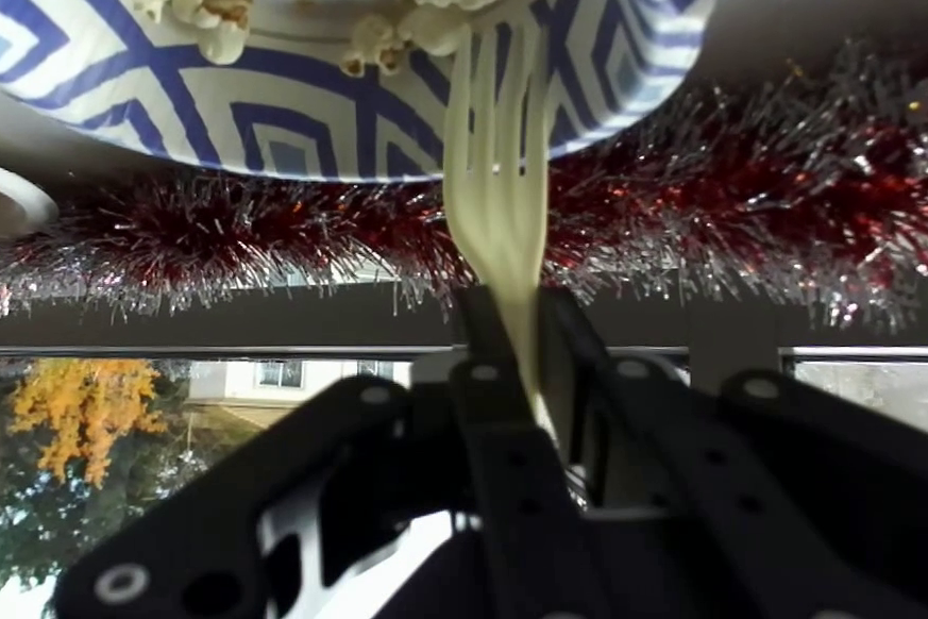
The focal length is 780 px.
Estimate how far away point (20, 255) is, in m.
0.412
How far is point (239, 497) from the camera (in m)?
0.096
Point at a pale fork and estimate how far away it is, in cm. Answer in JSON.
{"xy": [498, 204], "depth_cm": 17.0}
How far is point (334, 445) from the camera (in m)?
0.106
